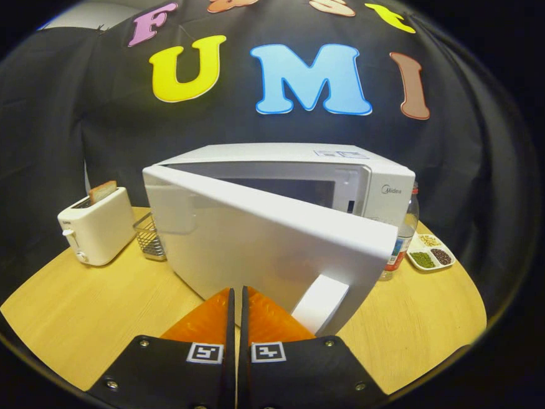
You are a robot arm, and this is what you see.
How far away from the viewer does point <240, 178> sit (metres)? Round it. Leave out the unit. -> 0.28
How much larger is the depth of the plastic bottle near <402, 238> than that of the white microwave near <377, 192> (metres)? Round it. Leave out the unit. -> 0.06
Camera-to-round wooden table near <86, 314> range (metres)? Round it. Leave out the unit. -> 0.21
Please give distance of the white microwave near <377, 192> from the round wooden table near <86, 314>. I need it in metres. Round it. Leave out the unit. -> 0.56
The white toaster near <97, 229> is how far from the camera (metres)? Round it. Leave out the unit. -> 0.34
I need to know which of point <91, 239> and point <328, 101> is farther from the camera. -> point <328, 101>
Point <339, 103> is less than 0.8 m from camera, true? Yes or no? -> Yes.
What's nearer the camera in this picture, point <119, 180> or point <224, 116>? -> point <224, 116>
